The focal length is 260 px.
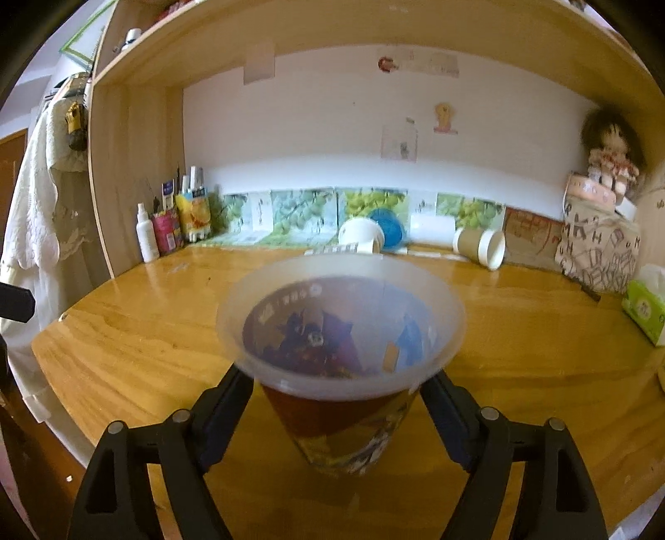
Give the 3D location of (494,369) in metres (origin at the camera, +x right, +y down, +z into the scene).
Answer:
(0.146, 0.071, 0.199)

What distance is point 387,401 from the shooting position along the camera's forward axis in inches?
2.80

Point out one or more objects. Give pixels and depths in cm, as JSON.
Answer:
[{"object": "wooden desk", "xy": [146, 332], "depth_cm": 25.0}, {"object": "translucent plastic cup", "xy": [341, 332], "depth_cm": 14.3}]

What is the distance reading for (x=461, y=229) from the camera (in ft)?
1.41

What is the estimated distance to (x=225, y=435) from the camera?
77 millimetres

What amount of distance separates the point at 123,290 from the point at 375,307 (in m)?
0.47

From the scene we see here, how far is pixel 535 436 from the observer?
0.189 feet

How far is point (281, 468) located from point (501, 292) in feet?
1.16

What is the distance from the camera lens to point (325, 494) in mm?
117

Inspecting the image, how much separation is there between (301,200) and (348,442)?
53.2cm

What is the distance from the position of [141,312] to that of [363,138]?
502 millimetres

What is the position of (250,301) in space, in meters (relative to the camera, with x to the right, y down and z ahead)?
(-0.037, 0.004, 0.108)

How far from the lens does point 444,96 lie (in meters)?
0.37

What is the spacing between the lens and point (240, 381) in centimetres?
9.7

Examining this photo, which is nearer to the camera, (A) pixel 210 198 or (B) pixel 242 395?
(B) pixel 242 395

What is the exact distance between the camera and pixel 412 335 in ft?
0.38

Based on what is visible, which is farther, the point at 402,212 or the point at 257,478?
the point at 402,212

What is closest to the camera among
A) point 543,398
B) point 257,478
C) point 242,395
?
point 242,395
